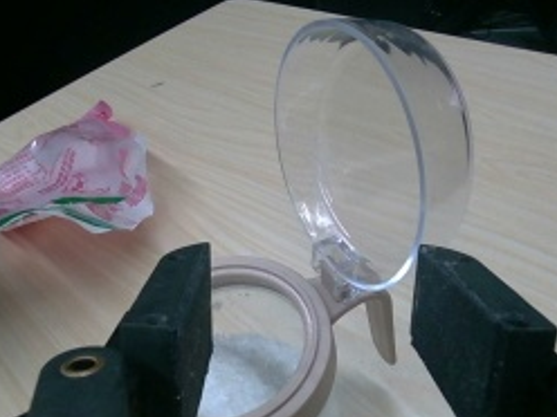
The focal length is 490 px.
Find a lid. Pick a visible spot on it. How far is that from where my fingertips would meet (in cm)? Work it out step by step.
Where the fingertips would meet: pixel (309, 279), depth ≈ 11.2 cm
Lid: pixel (371, 122), depth ≈ 16.0 cm
Forward = object depth − fingertip depth = 16.0 − 11.2 = 4.8 cm
Right of the fingertips ≈ 2.4 cm
Down from the fingertips ≈ -4.9 cm
Distance = √(forward² + right² + down²) = √(4.8² + 2.4² + (-4.9)²) = 7.3 cm
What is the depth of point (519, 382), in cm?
7.1
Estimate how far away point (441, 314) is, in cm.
8.9
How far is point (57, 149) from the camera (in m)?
0.371
